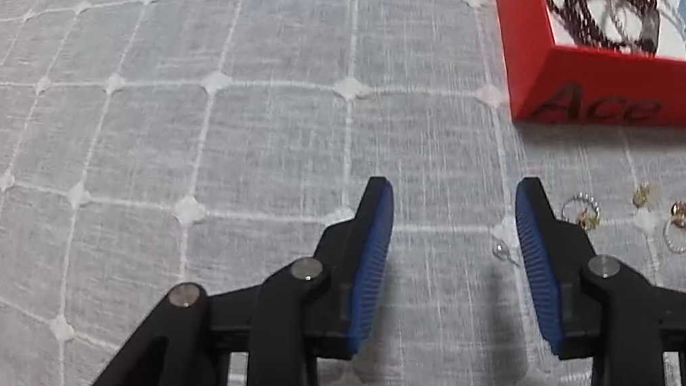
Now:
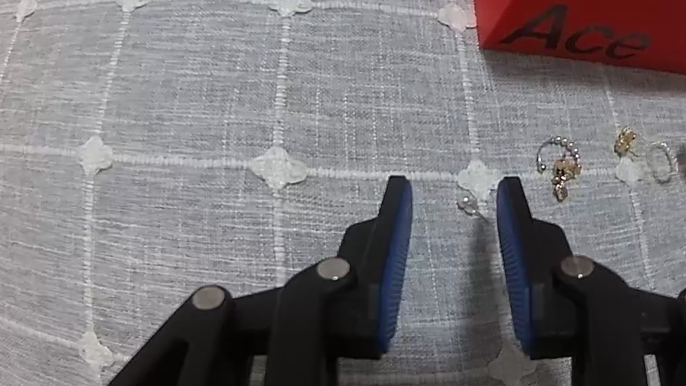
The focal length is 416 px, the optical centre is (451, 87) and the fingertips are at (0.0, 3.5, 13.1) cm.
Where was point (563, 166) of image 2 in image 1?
[585, 218]
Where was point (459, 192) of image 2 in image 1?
[494, 242]
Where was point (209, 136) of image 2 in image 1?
[288, 198]
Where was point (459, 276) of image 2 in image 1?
[492, 310]
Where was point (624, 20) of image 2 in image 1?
[634, 91]
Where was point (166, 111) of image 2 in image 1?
[251, 177]
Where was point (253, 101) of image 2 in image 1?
[325, 170]
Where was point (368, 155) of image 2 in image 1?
[419, 213]
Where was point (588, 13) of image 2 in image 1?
[600, 87]
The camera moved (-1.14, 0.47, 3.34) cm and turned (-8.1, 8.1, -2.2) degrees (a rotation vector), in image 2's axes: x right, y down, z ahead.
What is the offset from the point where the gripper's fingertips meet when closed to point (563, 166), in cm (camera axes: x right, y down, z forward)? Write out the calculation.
Match in image 1: (585, 218)
Lens distortion: too large to triangulate
Estimated depth ≈ 16.1 cm
Right of the camera ≈ 4.5 cm
Down from the camera ≈ 3.2 cm
From the fingertips = (right, down, depth) - fingertips = (4.5, 3.2, 16.1) - (0.0, 3.5, 13.1) = (4.5, -0.3, 3.0) cm
Between the fingers? no
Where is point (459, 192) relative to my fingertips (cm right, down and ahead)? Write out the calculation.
Match in image 1: (494, 242)
Lens distortion: small
Without the rotation = (494, 242) rotated by (8.1, -8.1, 2.2) degrees = (430, 178)
Parallax in x = 430 - 459 = -29 px
Pixels from centre = 430 - 451 = -21 px
Depth = (focal length * move right - pixels from centre * move ahead) / parallax = (416 * (-1.14) - (-21) * 3.34) / (-29) = (-474.24 - (-70.14)) / (-29) = -404.1 / (-29) = 13.9 cm
Right of the camera = (x - centre x) * depth / focal length = (459 - 451) * 13.9 / 416 = 0.3 cm
Down from the camera = (y - centre y) * depth / focal length = (192 - 87) * 13.9 / 416 = 3.5 cm
From the fingertips = (right, down, depth) - fingertips = (0.3, 3.5, 13.9) - (0.0, 3.5, 13.1) = (0.3, 0.0, 0.8) cm
Between the fingers? maybe
